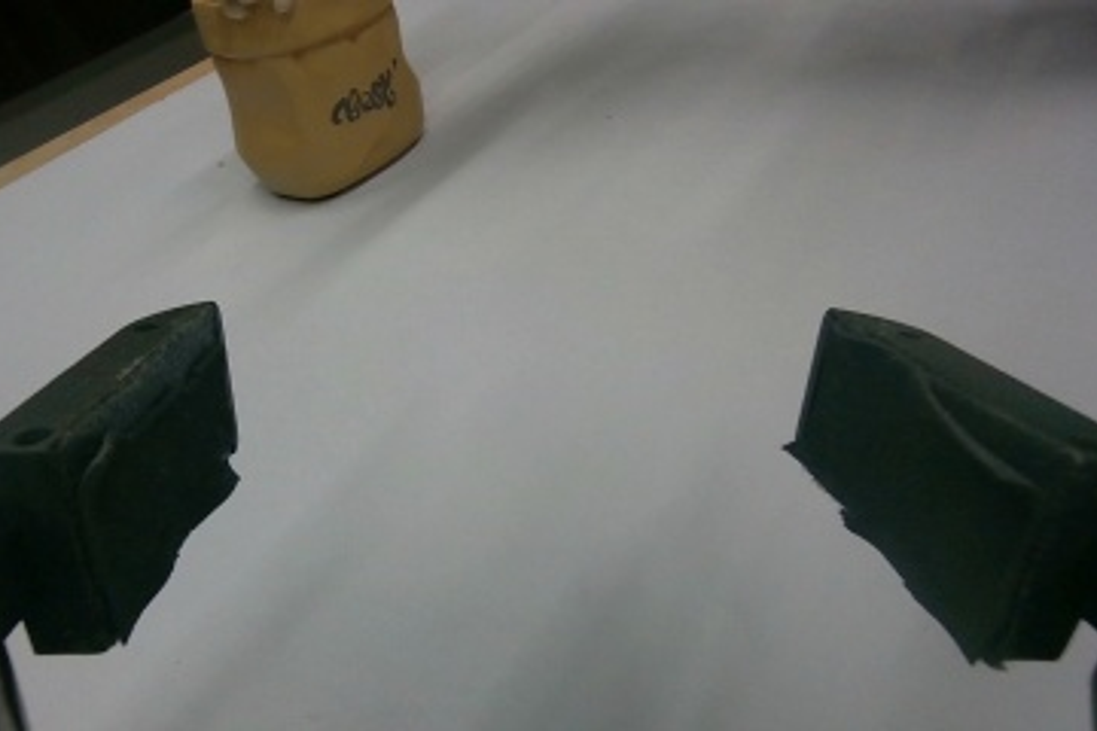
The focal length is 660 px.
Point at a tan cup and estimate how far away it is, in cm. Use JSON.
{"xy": [315, 68], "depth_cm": 24.8}
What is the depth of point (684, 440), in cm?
16.4
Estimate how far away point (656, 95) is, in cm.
29.6
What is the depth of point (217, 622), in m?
0.152
